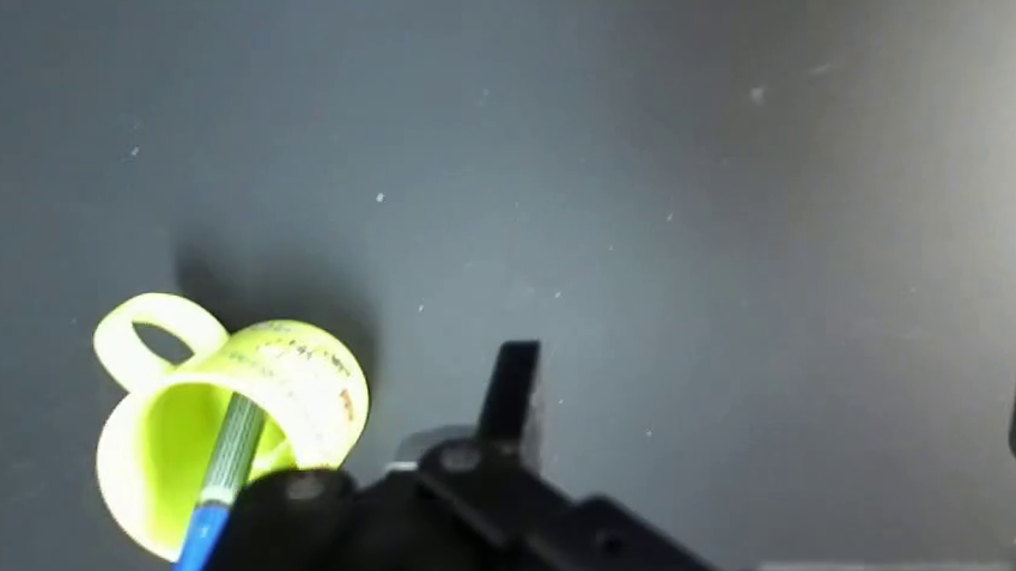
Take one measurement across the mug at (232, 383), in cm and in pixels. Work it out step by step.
Actual size: about 11.4 cm
Edge pixels: (102, 495), (303, 322)
Size in pixels = sqrt((303 - 102)^2 + (495 - 322)^2) = 265 px
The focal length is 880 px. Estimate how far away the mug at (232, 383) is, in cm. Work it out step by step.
Depth = focal length * actual size / size in pixels = 880 * 11.4 / 265 = 37.9 cm
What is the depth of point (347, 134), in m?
0.431
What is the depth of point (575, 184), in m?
0.437
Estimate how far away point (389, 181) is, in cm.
43.6
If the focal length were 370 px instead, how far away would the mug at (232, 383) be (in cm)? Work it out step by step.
Depth = focal length * actual size / size in pixels = 370 * 11.4 / 265 = 15.9 cm
